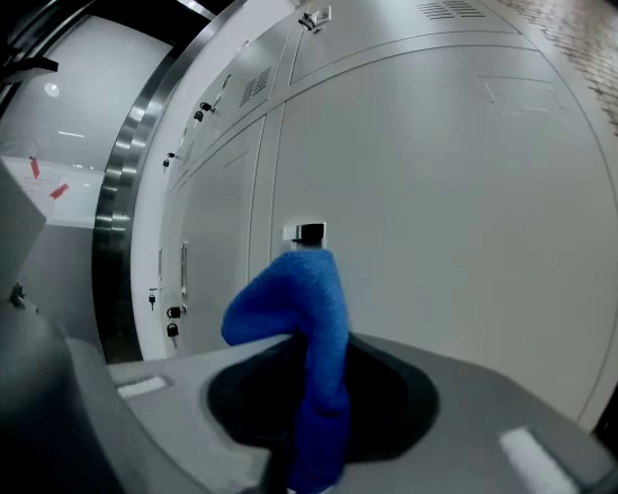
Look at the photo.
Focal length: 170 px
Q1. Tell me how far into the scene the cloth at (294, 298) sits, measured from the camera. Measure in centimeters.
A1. The cloth at (294, 298) sits about 10.1 cm away.

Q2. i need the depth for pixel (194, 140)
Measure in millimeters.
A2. Estimated at 380 mm.

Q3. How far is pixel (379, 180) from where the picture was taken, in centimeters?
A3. I'd say 9.9 cm.

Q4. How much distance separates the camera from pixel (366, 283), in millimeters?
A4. Roughly 101 mm from the viewpoint.

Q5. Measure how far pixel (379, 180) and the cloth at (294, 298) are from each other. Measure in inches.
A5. Roughly 3.6 in in a straight line.

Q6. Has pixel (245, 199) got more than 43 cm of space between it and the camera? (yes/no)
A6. no

